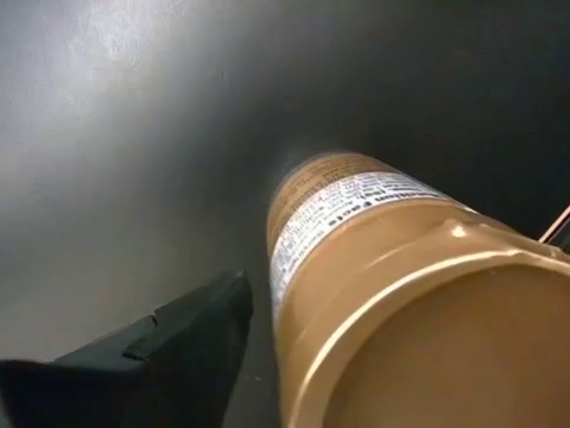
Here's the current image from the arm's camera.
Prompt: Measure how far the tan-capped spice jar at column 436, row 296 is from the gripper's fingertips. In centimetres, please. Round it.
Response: 5 centimetres

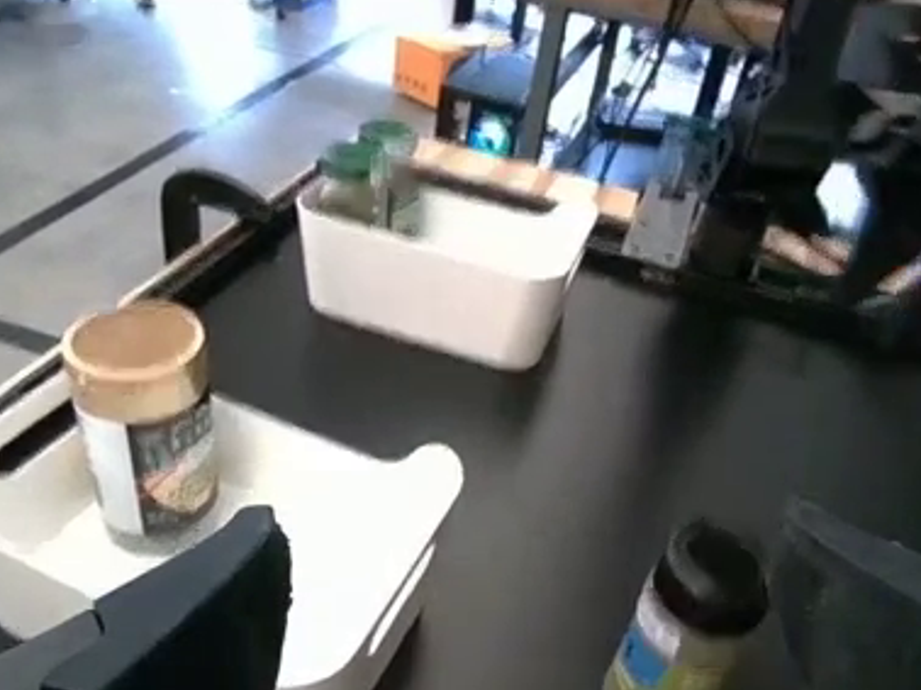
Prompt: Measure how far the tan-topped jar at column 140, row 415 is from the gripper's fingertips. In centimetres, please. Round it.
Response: 27 centimetres

